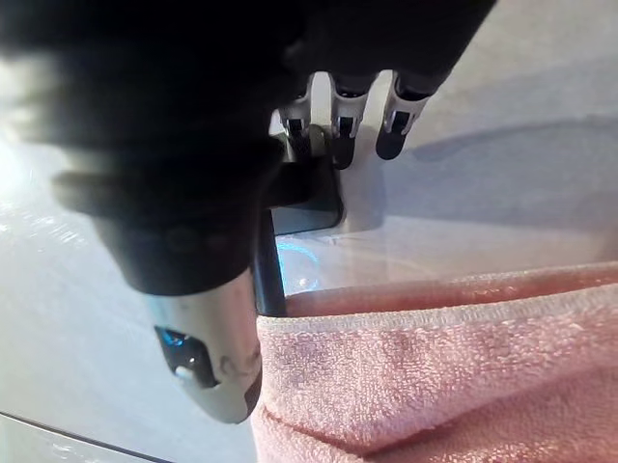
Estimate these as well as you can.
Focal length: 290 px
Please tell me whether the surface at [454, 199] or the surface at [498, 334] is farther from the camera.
surface at [454, 199]
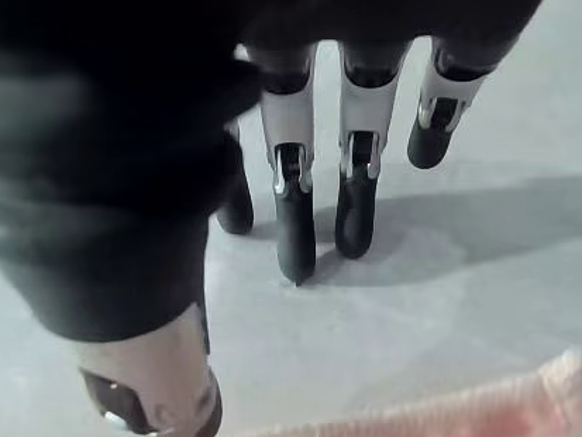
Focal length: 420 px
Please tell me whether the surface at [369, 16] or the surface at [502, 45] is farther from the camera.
surface at [502, 45]
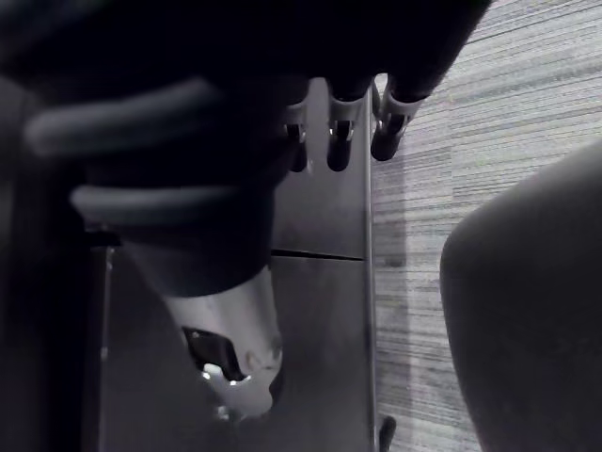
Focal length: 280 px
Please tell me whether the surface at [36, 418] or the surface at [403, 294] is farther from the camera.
surface at [403, 294]
